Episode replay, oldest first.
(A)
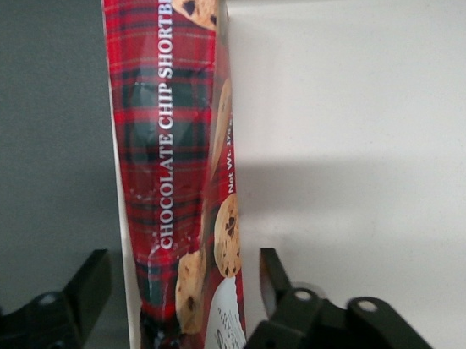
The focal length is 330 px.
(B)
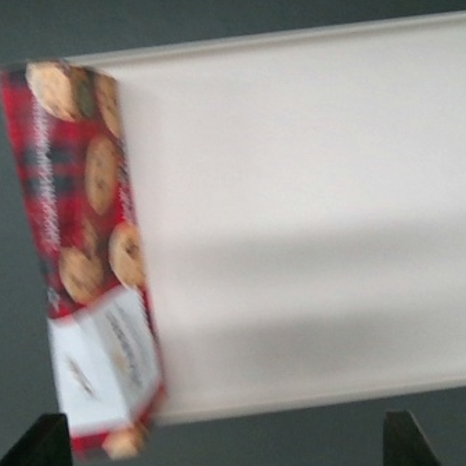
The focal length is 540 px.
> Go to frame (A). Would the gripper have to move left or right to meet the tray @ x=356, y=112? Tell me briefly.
right
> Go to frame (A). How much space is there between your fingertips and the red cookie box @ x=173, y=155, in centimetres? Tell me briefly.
9.0 cm, roughly.
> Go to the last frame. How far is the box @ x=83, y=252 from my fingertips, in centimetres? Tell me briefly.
Roughly 18.9 cm.
